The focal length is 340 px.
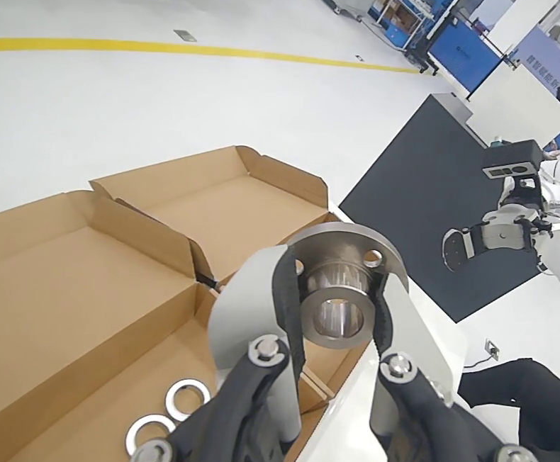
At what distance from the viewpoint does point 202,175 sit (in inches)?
27.00

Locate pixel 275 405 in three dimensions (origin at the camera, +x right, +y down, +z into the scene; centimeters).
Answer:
(-0.2, 4.5, 8.3)

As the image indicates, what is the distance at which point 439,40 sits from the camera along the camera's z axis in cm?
612.9

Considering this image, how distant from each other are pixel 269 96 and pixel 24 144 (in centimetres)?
168.9

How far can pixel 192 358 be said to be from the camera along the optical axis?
43.7cm

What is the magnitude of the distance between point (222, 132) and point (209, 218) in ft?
5.370

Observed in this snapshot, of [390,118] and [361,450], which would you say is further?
[390,118]

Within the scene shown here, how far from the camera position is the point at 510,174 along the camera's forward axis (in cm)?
41.6

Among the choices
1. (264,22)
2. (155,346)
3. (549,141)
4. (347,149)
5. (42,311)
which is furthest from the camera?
(264,22)

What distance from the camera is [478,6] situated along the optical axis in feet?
19.242

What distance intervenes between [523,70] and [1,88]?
1.969 metres

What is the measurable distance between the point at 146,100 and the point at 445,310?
182.2cm

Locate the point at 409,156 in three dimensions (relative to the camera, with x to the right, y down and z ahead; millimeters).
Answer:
(489, -287, 1279)

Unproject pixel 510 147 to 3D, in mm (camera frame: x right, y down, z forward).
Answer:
(287, -109, 399)

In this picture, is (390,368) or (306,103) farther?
(306,103)

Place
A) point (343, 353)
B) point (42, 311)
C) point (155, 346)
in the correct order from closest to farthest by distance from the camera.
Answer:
point (42, 311), point (155, 346), point (343, 353)

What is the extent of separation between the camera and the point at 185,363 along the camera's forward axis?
0.429 m

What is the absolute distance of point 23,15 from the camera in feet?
6.337

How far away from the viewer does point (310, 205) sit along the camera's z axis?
2.259 ft

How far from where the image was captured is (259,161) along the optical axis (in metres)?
0.750

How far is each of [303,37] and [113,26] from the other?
7.860 feet

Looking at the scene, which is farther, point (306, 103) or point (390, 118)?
point (390, 118)

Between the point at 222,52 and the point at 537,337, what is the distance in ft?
10.979
